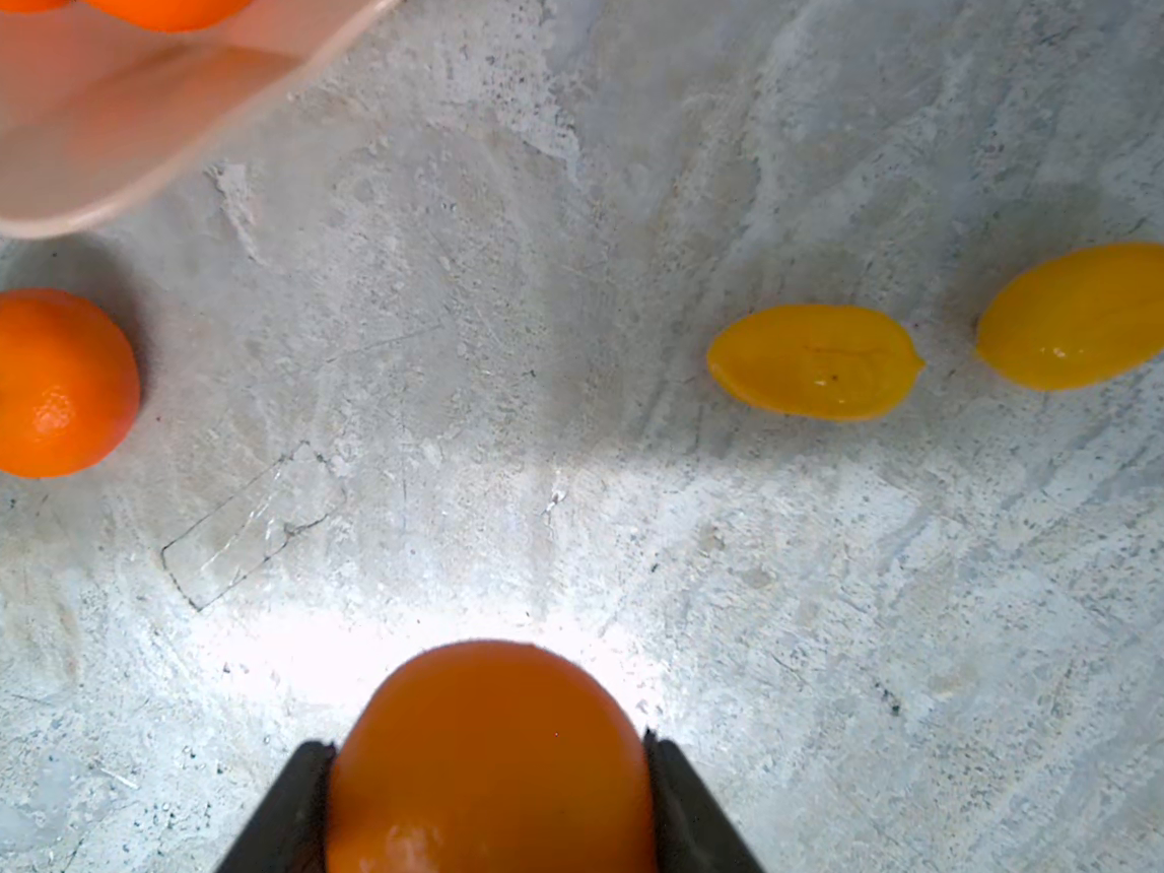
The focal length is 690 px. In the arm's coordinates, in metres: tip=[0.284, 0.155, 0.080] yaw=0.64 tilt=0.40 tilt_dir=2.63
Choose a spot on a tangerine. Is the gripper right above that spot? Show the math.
Tangerine: pixel (492, 824)
Going straight down, the gripper lands at: (474, 778)
Gap right in the picture ≈ 0.006 m
Gap up in the picture ≈ 0.008 m, ignoring height (the point only appears below the landing spot because of the viewpoint)
Picture right, in the arm's axes = (cos(yaw), sin(yaw)) = (cos(0.64), sin(0.64)) = (0.802, 0.597)
Picture up, in the arm's axes = (-sin(yaw), cos(yaw)) = (-0.597, 0.802)
Move = gap right × picture right + gap up × picture up = 0.006 × (0.802, 0.597) + 0.008 × (-0.597, 0.802) = (0.000, 0.010) m
New position = tip + move = (0.284, 0.155) + (0.000, 0.010) = (0.284, 0.165) m
Distance to move = √(0.000² + 0.010²) = 0.010 m
Lined up (within 0.02 m)? 0.010 < 0.02, so yes
